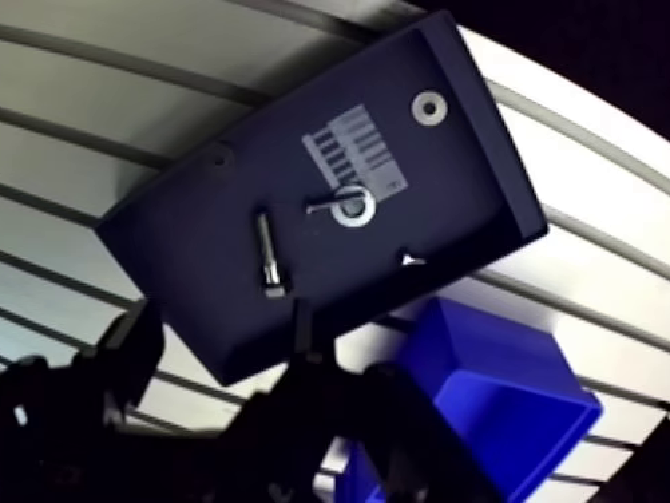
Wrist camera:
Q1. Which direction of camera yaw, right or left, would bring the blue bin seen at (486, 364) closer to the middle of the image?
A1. right

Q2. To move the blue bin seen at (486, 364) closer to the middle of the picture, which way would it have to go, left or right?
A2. left

